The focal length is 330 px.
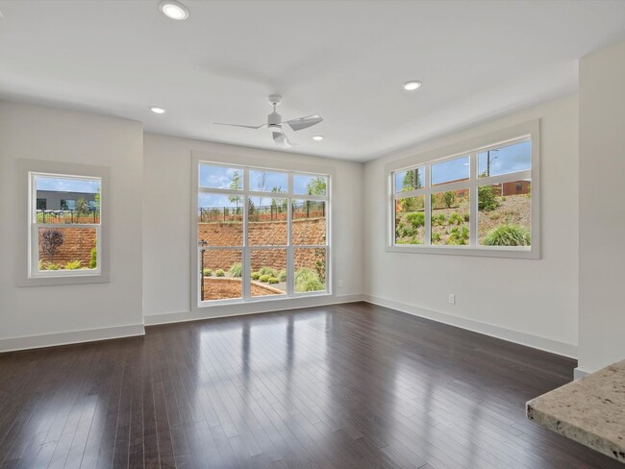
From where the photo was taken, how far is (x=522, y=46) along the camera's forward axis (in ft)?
8.54

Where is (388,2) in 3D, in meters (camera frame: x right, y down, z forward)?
(0.50, -1.51, 2.12)

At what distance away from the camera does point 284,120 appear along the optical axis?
4.19m

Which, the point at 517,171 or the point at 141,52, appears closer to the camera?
the point at 141,52

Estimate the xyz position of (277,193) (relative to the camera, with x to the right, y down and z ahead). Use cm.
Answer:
(-64, -74, 591)

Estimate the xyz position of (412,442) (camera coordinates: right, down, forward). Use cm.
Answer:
(63, 131, 205)

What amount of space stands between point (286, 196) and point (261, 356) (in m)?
3.17

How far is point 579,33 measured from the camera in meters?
2.44

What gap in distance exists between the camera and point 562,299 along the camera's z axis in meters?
3.57

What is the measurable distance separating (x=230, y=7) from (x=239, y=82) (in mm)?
1033

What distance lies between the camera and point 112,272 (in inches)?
163

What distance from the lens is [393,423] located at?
7.41 ft

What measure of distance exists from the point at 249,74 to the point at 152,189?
2.62 m

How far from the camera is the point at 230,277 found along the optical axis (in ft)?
17.9

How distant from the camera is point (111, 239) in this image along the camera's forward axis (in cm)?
415

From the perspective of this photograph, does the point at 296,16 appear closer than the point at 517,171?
Yes

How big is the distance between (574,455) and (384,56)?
3072 millimetres

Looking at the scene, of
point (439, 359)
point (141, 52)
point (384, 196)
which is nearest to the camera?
point (141, 52)

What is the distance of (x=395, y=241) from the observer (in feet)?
19.7

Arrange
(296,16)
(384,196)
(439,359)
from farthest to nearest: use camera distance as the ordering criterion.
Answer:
(384,196) > (439,359) > (296,16)

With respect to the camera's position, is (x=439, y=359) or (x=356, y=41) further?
(x=439, y=359)

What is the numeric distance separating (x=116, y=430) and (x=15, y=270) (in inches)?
106

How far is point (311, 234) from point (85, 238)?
3.58 meters
